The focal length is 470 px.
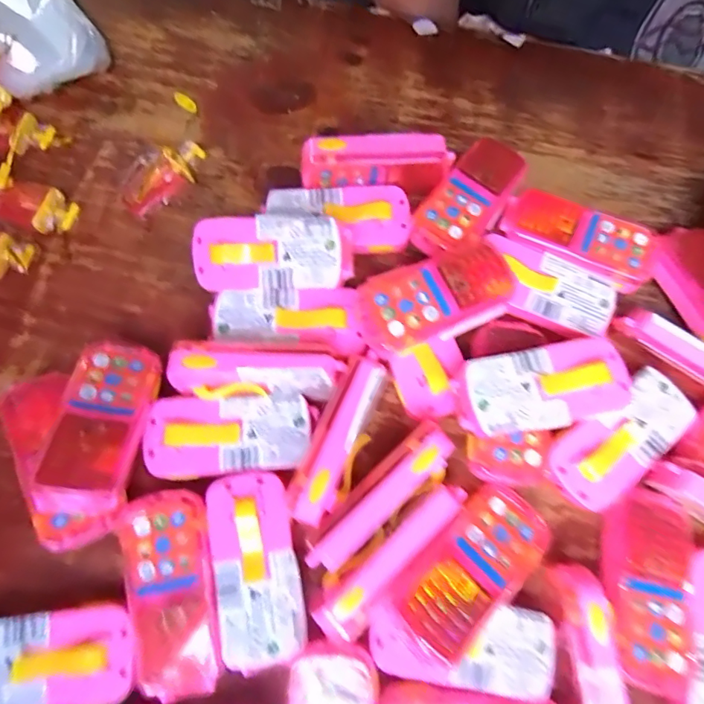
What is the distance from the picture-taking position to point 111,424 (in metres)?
0.26

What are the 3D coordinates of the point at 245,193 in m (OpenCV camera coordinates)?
(-0.079, -0.117, 0.349)

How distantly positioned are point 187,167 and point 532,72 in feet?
0.94

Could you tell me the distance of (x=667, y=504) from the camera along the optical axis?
11.21 inches

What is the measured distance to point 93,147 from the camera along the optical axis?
355 millimetres

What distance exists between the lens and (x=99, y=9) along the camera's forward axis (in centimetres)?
38.8

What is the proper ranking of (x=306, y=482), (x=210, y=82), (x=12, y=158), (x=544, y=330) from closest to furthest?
(x=306, y=482) < (x=544, y=330) < (x=12, y=158) < (x=210, y=82)

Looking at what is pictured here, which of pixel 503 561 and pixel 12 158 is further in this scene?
pixel 12 158

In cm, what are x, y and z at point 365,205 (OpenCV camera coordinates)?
(0.9, -10.1, 32.4)

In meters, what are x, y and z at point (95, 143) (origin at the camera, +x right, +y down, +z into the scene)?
(-0.194, -0.158, 0.356)

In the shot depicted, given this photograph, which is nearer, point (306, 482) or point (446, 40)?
point (306, 482)

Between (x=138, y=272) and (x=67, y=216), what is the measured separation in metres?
0.06

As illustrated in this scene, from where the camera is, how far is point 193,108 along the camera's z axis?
36.4cm

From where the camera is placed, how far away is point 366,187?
1.069ft

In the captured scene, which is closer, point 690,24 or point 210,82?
point 210,82

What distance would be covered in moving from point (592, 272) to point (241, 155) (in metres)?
0.27

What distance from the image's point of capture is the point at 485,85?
37.6 cm

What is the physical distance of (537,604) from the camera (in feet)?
0.87

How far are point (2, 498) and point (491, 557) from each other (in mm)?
295

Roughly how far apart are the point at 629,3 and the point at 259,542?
0.54 metres

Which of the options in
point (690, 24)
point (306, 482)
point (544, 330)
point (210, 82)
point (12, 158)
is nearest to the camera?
point (306, 482)

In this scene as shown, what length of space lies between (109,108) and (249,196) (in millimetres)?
134

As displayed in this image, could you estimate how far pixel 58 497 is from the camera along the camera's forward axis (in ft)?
0.77
